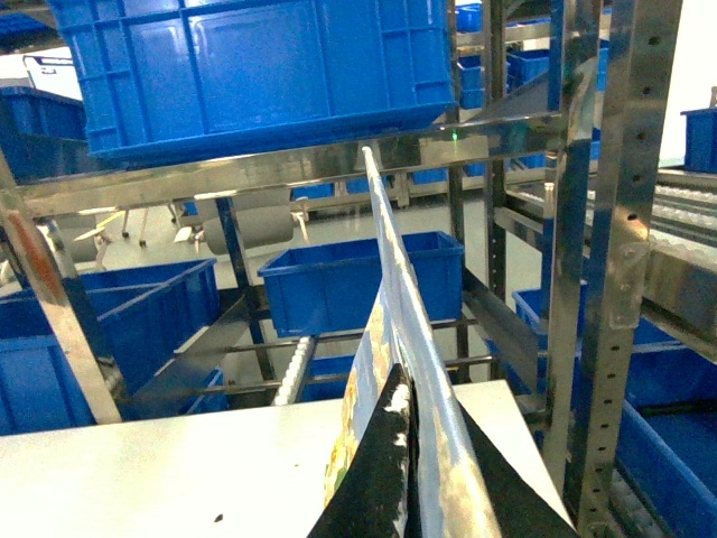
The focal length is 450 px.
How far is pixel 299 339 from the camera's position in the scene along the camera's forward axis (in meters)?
1.05

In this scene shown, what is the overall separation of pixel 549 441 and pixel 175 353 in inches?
31.62

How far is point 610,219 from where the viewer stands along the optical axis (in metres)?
0.55

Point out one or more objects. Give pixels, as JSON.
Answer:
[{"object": "flower gift bag", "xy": [387, 371]}]

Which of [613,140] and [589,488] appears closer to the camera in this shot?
[613,140]

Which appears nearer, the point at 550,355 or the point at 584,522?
the point at 550,355

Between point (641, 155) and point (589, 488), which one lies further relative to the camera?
point (589, 488)

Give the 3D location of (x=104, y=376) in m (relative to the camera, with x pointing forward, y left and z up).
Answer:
(0.626, 0.370, -0.137)

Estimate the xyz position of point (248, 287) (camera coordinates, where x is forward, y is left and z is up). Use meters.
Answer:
(1.321, 0.355, -0.027)

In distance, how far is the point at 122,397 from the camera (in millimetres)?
662

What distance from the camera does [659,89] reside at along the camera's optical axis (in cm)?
48.5

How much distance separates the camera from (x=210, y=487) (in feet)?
1.72

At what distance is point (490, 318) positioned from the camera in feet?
3.28

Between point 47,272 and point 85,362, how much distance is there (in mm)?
133

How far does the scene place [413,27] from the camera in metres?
0.46

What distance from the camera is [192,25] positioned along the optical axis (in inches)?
18.13

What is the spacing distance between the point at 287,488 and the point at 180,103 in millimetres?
441

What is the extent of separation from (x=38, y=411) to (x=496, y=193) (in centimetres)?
103.8
